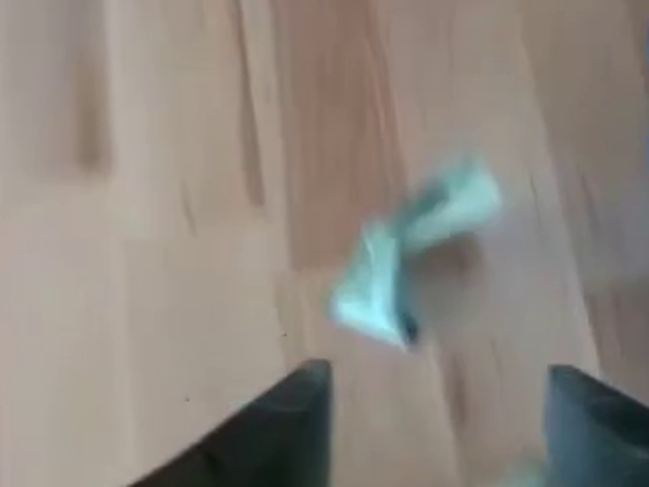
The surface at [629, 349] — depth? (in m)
0.169 m, roughly.
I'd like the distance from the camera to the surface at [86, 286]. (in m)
0.199 m.
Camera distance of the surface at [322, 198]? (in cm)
Close to 19.4 cm.
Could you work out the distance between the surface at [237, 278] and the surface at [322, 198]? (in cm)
Roughly 3.4 cm.
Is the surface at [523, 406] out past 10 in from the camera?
Nope
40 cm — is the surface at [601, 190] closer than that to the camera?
Yep
